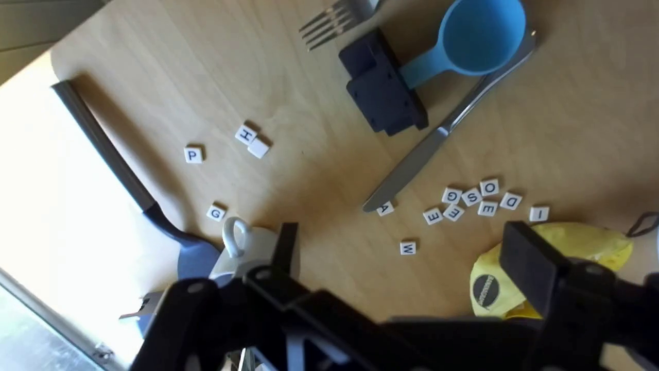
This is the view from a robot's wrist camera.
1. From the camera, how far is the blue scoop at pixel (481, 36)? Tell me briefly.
Close to 32.9 centimeters.
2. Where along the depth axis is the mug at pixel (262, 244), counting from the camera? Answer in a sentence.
The mug at pixel (262, 244) sits about 42.8 centimeters away.
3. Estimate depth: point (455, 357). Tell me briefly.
Roughly 8.5 centimeters from the viewpoint.
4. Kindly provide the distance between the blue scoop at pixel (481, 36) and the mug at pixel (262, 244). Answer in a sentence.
I'd say 30.3 centimeters.
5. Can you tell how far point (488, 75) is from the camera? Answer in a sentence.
The depth is 36.2 centimeters.
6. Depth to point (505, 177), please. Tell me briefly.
Approximately 41.6 centimeters.
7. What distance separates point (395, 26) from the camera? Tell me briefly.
34.9 centimeters.
